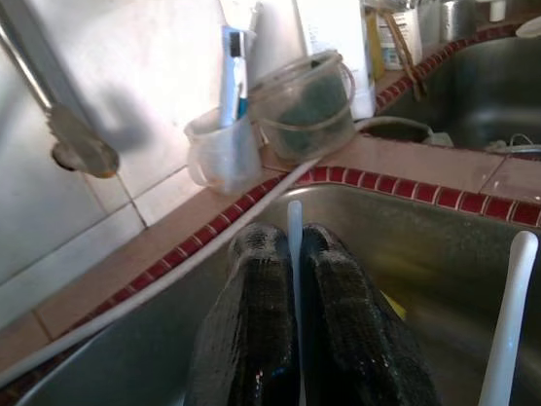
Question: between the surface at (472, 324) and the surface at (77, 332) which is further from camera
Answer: surface at (472, 324)

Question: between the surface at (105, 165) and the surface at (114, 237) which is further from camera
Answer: surface at (114, 237)

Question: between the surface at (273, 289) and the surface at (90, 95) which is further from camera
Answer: surface at (90, 95)

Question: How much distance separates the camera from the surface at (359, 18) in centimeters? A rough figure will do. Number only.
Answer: 46

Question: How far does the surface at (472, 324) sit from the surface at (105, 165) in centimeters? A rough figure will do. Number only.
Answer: 37

